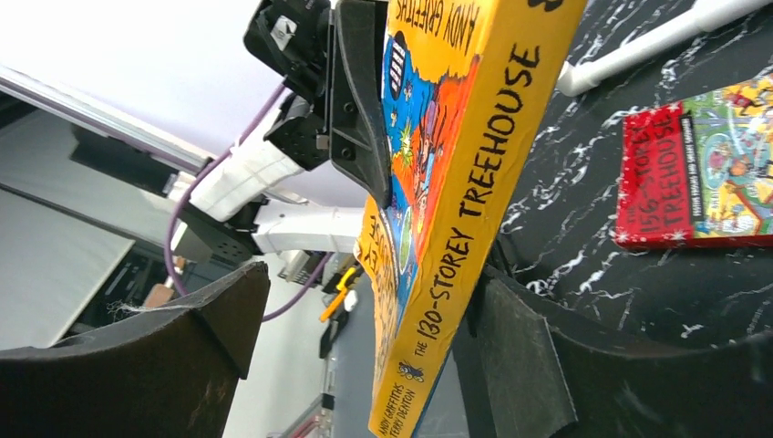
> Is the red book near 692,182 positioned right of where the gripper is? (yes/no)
yes
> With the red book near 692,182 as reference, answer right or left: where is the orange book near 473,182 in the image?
left
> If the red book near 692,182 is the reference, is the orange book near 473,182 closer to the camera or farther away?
closer
